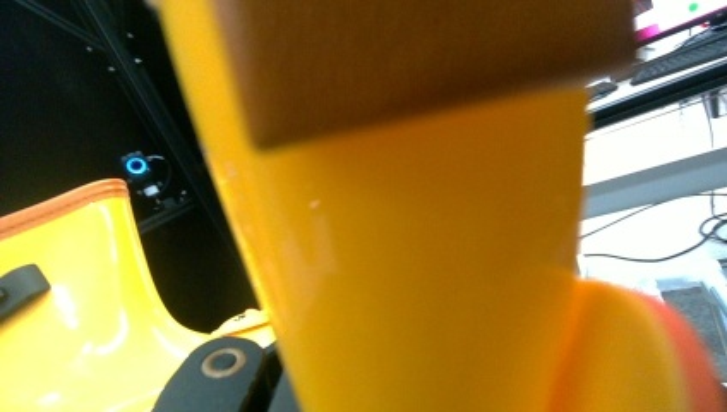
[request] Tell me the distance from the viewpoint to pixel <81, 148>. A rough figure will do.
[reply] Pixel <81, 148> lies at roughly 1.2 m from the camera.
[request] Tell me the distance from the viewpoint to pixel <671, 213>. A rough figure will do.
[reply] Pixel <671, 213> lies at roughly 1.7 m from the camera.
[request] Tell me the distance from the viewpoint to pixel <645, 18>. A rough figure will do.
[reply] Pixel <645, 18> lies at roughly 1.2 m from the camera.
